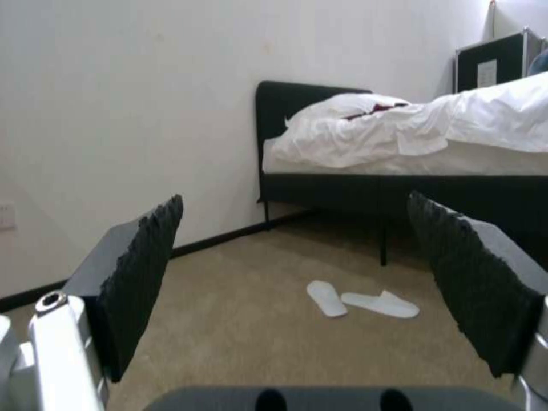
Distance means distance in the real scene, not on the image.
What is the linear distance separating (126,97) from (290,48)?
1.239 metres

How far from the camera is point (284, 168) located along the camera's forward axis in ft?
6.019

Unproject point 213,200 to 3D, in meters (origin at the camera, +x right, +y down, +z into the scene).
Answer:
(-0.431, -0.030, 1.880)

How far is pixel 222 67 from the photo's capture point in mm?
1855

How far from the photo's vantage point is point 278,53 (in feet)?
6.904

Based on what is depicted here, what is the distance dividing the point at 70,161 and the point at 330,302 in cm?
138.4

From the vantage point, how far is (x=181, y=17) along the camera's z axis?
1.670m

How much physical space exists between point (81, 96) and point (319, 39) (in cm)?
177.6

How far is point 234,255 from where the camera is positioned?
1.689 m

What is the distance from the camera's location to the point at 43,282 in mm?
1351

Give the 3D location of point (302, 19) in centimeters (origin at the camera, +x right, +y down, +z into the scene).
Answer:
(20.7, -112.8, 220.8)

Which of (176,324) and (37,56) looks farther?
(37,56)

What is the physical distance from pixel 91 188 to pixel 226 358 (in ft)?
3.660

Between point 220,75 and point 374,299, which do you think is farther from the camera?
point 220,75

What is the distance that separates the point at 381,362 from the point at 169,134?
4.837ft

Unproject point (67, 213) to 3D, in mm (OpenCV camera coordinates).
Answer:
(-1077, 31, 1398)

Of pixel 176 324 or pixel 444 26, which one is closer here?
pixel 176 324

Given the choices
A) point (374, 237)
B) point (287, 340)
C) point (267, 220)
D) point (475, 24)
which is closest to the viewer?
point (287, 340)

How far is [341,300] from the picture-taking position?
3.580 feet

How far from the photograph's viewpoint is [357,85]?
266.5cm

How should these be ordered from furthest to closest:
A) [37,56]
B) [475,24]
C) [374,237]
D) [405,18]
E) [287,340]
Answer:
[475,24]
[405,18]
[374,237]
[37,56]
[287,340]

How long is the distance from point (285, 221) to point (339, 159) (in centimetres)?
89.9

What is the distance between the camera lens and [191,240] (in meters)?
1.801
